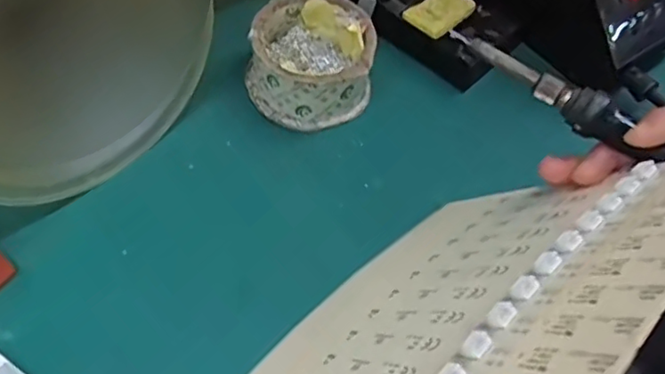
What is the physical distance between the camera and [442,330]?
23.6 centimetres

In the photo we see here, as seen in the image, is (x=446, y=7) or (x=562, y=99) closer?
(x=562, y=99)

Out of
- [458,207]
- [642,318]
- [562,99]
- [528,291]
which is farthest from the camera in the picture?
[458,207]

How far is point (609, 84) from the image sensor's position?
446mm

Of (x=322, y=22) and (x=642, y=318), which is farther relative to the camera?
(x=322, y=22)

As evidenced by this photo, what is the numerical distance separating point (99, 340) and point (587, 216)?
10.42 inches

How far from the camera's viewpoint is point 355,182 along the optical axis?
40.4cm

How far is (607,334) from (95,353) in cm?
27.2

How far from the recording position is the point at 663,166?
263mm

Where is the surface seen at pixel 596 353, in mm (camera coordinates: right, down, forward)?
(73, 46, 171)

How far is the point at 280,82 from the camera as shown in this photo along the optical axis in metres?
0.396

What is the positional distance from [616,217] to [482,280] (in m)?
0.058

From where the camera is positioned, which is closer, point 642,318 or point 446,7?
point 642,318

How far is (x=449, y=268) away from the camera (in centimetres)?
28.7

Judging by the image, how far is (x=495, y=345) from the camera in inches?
8.01

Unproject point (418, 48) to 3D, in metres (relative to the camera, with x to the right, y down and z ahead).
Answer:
(0.067, -0.108, 0.463)

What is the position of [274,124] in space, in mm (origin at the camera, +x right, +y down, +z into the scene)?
(-41, -45, 425)

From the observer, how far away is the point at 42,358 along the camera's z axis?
1.100 ft

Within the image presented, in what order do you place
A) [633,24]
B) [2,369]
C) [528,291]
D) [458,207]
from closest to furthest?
[528,291]
[2,369]
[458,207]
[633,24]

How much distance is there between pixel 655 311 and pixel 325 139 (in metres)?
0.274

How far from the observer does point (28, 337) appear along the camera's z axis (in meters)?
0.338

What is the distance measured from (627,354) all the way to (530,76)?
166 mm

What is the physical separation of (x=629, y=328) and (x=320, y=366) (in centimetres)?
14.0
